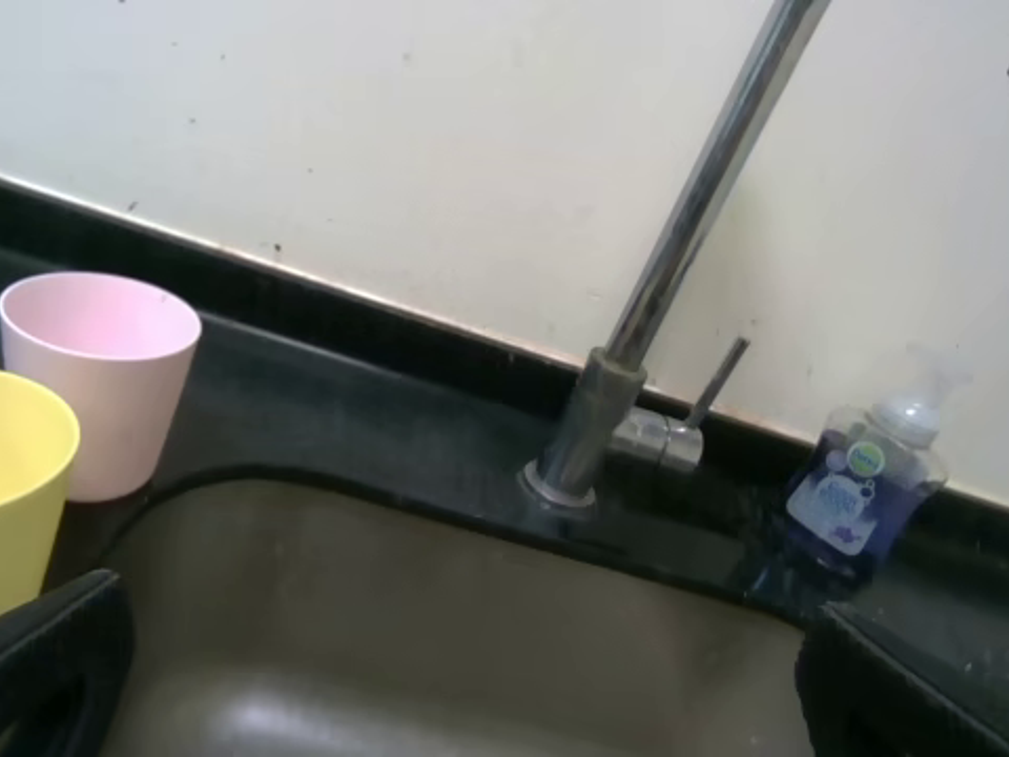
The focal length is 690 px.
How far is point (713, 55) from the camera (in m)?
0.414
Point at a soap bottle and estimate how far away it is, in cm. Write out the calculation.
Location: (873, 474)
Edge pixels: (812, 561), (943, 365)
Size in the image = √((943 − 812)² + (561 − 365)²) = 236 px
Actual size ≈ 14.9 cm
Depth = focal length × actual size / size in the image = 690 × 14.9 / 236 = 43.6 cm
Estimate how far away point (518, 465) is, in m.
0.441
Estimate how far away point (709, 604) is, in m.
0.407
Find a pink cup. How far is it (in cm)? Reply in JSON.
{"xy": [101, 333], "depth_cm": 32.8}
